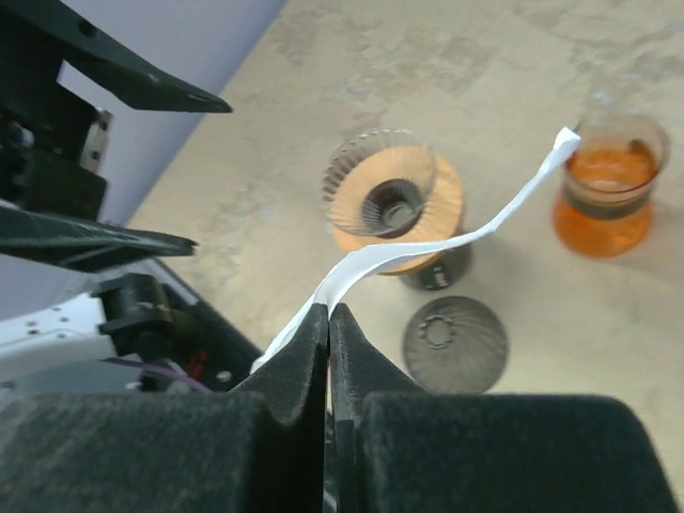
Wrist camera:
Q: How far apart, point to point, are the surface at 3,314 and the surface at 503,305? Answer in millimeters. Just the number.
A: 745
Q: How far apart, point to point, are the surface at 90,266 and the surface at 387,348? Answer in millimeters. Just the number.
A: 333
Q: How far apart, point to point, are the surface at 511,281 and the surface at 597,251? Answer in millimeters. Just the number.
A: 85
Q: How far off is the surface at 597,251 from whoever took this picture? Answer in millimeters. Just the number.
A: 451
